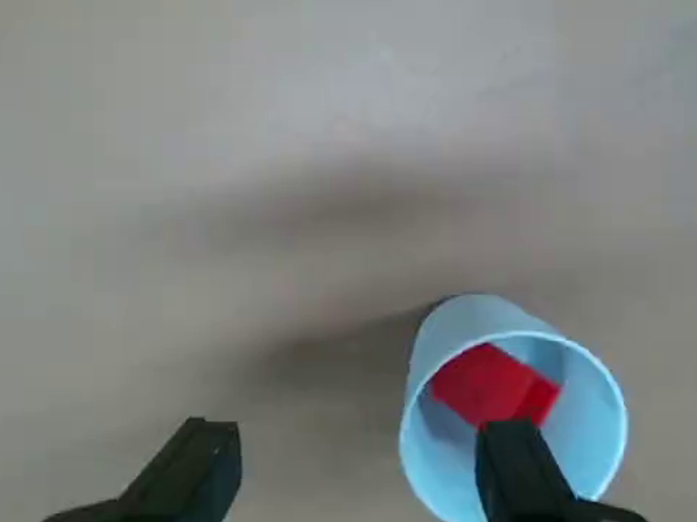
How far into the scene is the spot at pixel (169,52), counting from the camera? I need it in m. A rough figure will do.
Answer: 0.24 metres
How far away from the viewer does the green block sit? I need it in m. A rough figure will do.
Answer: not in the image
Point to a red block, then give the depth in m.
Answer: (493,384), 0.21 metres
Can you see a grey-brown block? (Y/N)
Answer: N
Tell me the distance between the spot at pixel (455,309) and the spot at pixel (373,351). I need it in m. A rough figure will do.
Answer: 0.05 metres
